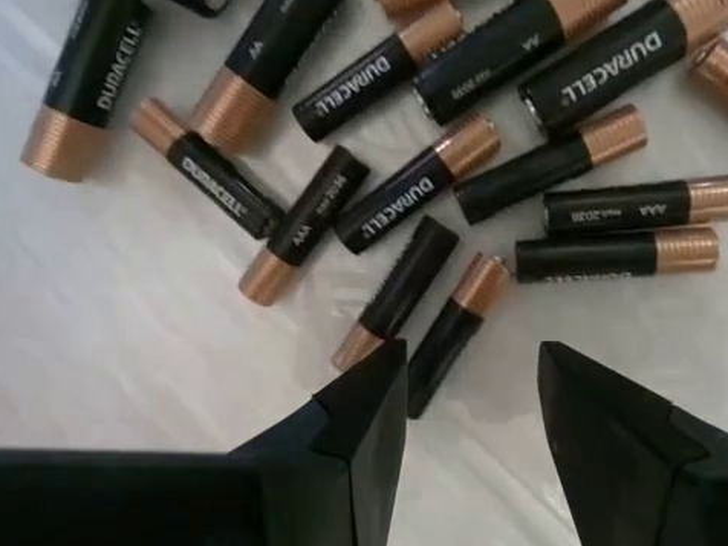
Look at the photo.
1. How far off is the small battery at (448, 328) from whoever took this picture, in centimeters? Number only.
11.3
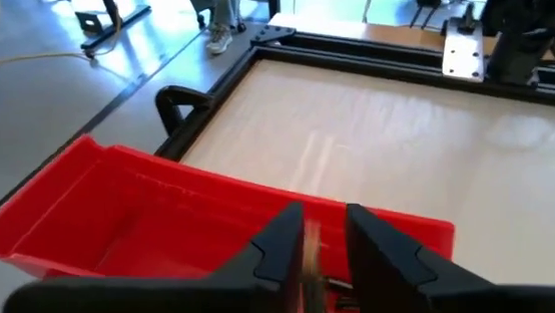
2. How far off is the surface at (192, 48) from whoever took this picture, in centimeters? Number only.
231.9
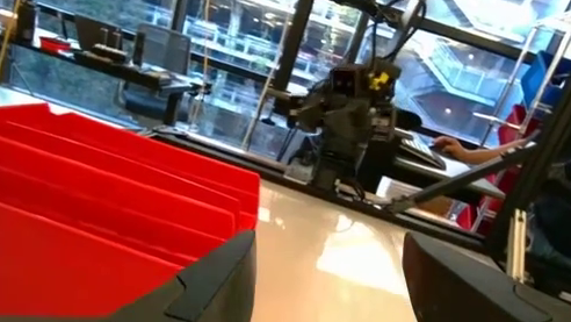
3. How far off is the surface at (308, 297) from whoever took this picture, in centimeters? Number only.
39.9
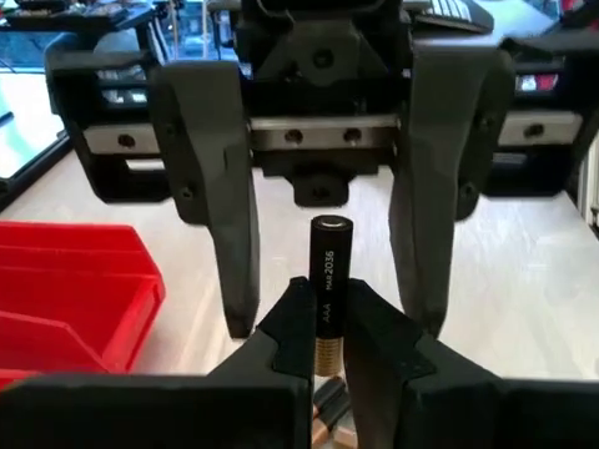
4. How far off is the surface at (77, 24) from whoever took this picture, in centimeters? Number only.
187.8
